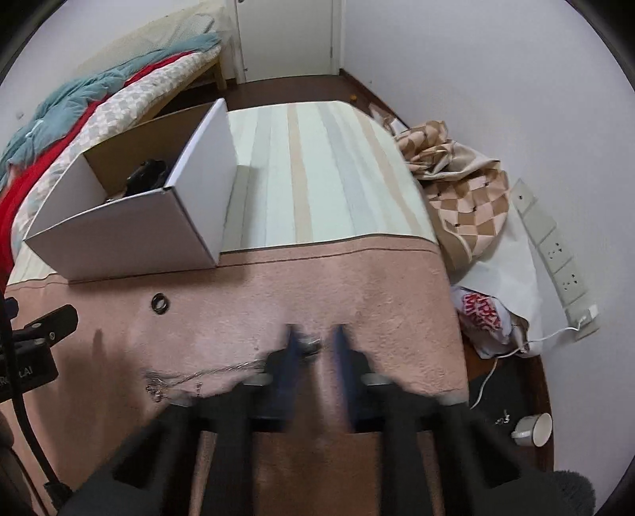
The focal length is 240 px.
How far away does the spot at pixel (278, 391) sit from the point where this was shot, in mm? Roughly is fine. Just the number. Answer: 75
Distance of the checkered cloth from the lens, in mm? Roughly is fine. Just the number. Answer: 518
